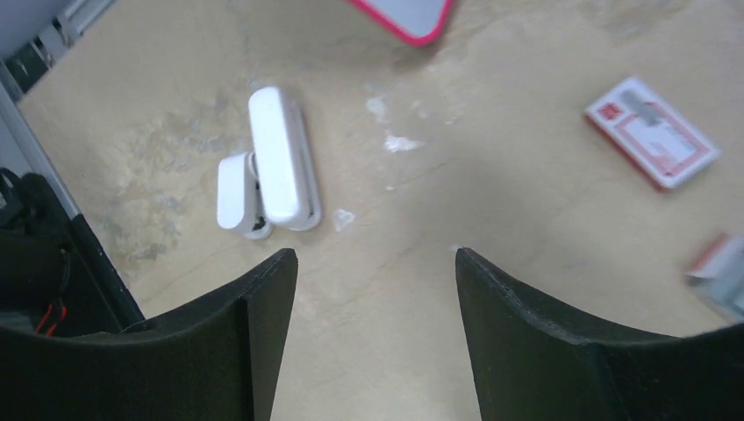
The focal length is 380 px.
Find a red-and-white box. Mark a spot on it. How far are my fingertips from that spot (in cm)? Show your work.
Where the fingertips would meet: pixel (375, 255), depth ≈ 15.0 cm
Red-and-white box: pixel (670, 151), depth ≈ 22.7 cm
Forward = object depth - fingertip depth = 22.7 - 15.0 = 7.7 cm
Right of the fingertips ≈ 17.7 cm
Down from the fingertips ≈ -5.5 cm
Distance = √(forward² + right² + down²) = √(7.7² + 17.7² + (-5.5)²) = 20.1 cm
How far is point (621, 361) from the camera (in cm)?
4.8
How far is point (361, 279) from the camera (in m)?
0.275
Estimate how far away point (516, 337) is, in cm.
8.4
